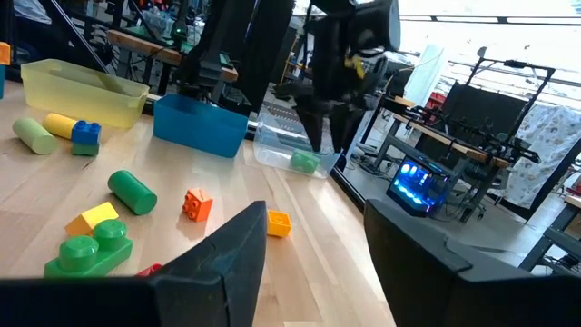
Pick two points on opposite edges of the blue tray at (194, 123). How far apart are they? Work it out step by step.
Real size ≈ 17.4 cm
Edge pixels: (154, 112), (242, 138)
Size in the image = √((242 − 154)² + (138 − 112)²) = 92 px
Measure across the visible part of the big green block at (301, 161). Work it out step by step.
Real size ≈ 6.2 cm
Edge pixels: (292, 158), (317, 166)
Size in the image = √((317 − 292)² + (166 − 158)²) = 26 px
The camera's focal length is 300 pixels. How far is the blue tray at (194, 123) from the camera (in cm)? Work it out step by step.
Distance from the camera = focal length × real size ÷ size in the image = 300 × 17.4 ÷ 92 = 56.7 cm
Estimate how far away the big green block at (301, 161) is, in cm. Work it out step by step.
Distance from the camera = focal length × real size ÷ size in the image = 300 × 6.2 ÷ 26 = 71.5 cm
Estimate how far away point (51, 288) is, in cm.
3.5
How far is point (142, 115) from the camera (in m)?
0.671
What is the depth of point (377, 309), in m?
0.349
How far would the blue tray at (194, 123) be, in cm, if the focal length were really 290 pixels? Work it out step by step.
Distance from the camera = focal length × real size ÷ size in the image = 290 × 17.4 ÷ 92 = 54.8 cm
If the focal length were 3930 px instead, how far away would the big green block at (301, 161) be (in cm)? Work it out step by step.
Distance from the camera = focal length × real size ÷ size in the image = 3930 × 6.2 ÷ 26 = 937.2 cm
